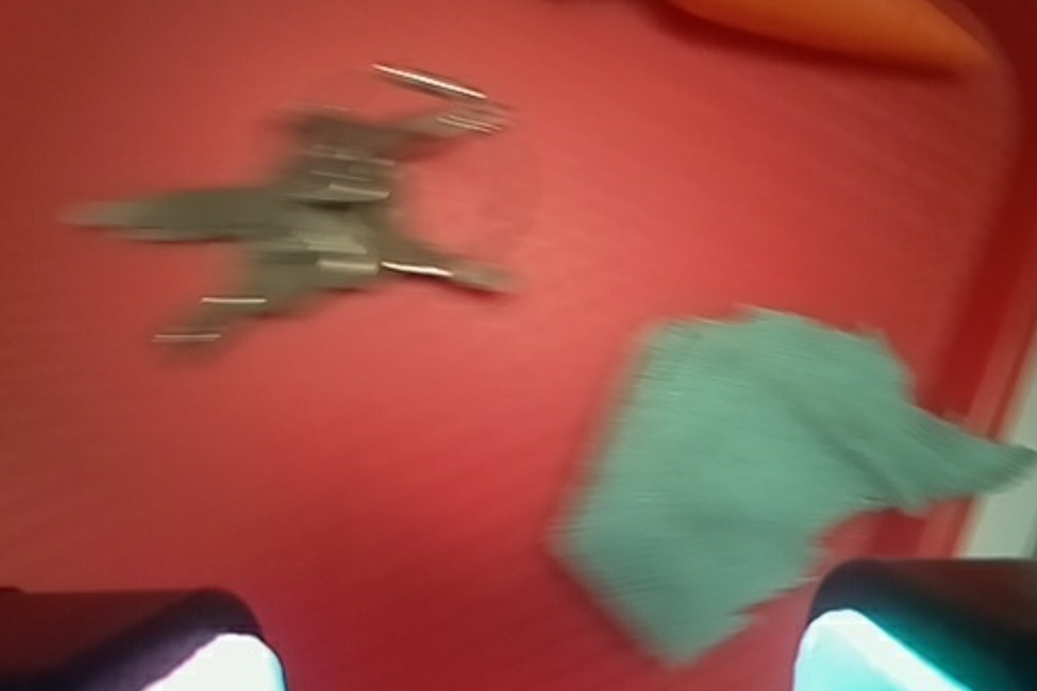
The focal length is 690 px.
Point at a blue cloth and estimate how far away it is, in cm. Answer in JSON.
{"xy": [754, 467], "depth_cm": 19.3}
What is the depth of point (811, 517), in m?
0.19
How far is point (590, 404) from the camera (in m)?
0.19
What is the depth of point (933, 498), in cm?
19.1
